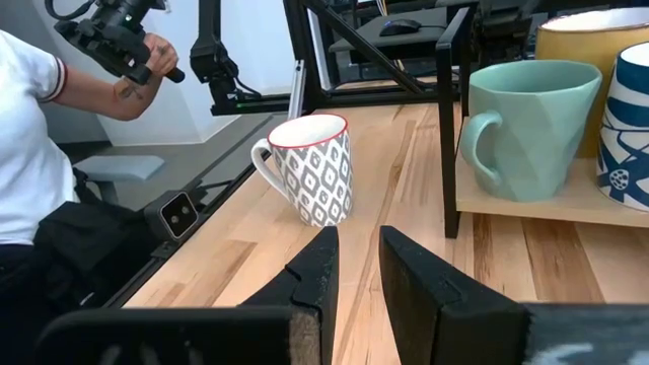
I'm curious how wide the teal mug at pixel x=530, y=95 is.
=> around 85 mm
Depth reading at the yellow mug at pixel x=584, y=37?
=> around 246 mm
